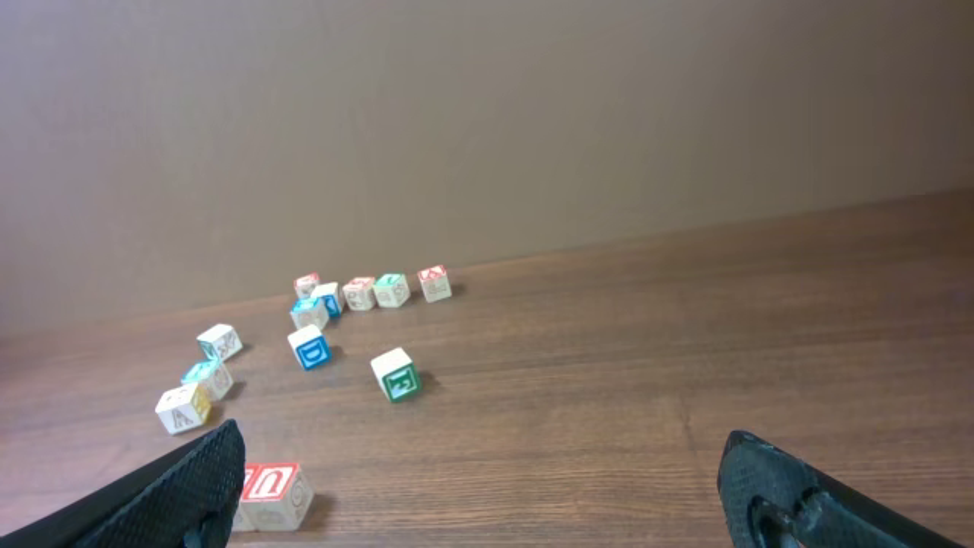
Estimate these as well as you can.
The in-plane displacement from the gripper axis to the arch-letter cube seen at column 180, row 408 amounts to 270 mm to the left and 220 mm down.
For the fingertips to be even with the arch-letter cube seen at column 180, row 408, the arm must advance 272 mm.
